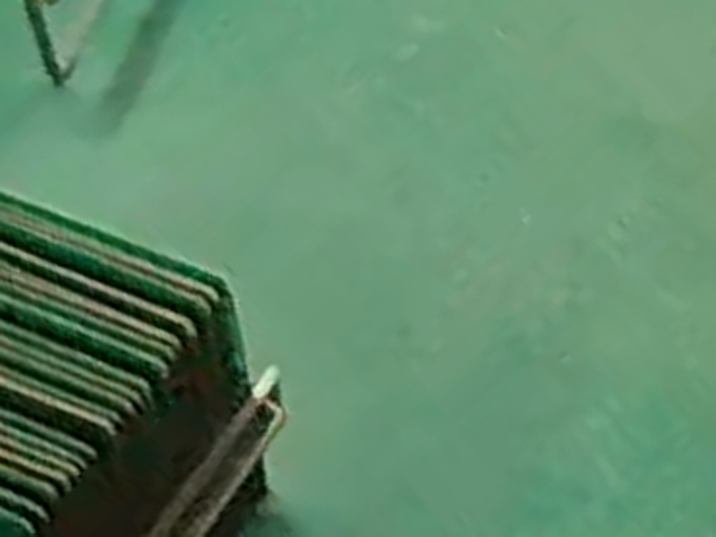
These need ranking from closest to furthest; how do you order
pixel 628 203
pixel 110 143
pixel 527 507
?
1. pixel 527 507
2. pixel 628 203
3. pixel 110 143

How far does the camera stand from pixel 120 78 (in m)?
2.628

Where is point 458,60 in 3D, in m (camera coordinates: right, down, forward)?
(0.184, -0.375, 2.595)

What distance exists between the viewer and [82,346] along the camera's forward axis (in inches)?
64.97

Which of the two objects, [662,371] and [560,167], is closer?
[662,371]

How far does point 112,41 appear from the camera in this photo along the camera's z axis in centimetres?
266.4

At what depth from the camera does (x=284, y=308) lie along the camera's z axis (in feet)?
6.513

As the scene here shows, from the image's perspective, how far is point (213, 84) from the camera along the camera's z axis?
260.9 centimetres

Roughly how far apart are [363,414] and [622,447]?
1.132 ft

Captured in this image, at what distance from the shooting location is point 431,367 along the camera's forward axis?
1943 mm

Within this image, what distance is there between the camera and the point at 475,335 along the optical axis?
1971mm

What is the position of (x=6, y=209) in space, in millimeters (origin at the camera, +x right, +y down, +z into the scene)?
(-406, -69, 1745)

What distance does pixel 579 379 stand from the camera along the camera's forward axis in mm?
1941

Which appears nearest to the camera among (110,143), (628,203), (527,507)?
(527,507)

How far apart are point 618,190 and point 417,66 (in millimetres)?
482

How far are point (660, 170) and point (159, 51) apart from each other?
937mm

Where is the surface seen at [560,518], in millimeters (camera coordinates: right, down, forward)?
(258, 317, 1802)

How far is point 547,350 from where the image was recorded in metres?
1.970

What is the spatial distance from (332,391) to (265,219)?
0.537 m

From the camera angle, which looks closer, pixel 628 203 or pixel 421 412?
pixel 421 412

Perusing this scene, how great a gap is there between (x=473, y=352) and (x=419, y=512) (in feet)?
0.779

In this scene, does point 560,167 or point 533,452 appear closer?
point 533,452
